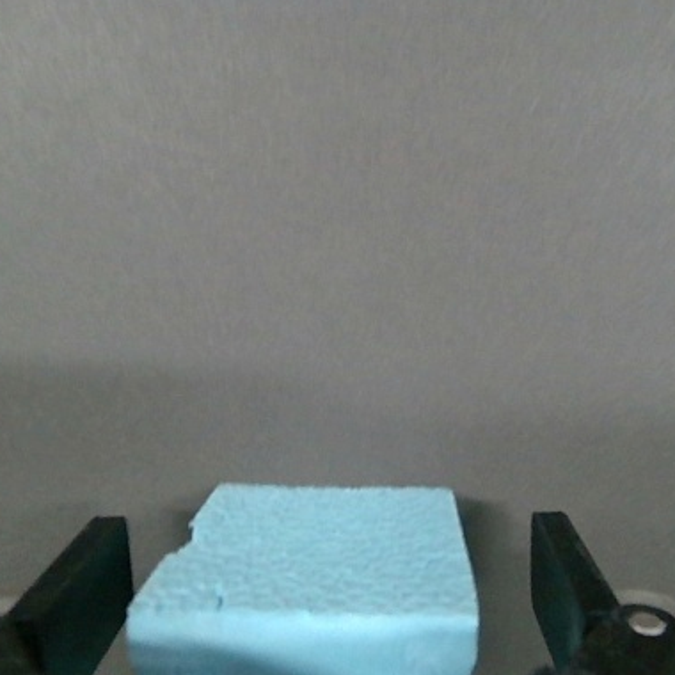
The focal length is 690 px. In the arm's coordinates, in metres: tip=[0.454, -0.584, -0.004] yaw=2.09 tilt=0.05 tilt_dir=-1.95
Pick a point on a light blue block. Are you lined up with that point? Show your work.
Light blue block: pixel (318, 583)
Spot straight below the gripper: (333, 559)
Error right in the image ≈ 0.002 m
Error up in the image ≈ 0.012 m, ignoring height (the point only appears below the landing spot because of the viewpoint)
Image right, in the arm's axes = (cos(yaw), sin(yaw)) = (cos(2.09), sin(2.09)) = (-0.496, 0.868)
Image up, in the arm's axes = (-sin(yaw), cos(yaw)) = (-0.868, -0.496)
Move = error right × image right + error up × image up = 0.002 × (-0.496, 0.868) + 0.012 × (-0.868, -0.496) = (-0.011, -0.004) m
Goal = tip + move = (0.454, -0.584) + (-0.011, -0.004) = (0.443, -0.588) m
Length of the move = √((-0.011)² + (-0.004)²) = 0.012 m
Lined up (within 0.02 m)? 0.012 < 0.02, so yes
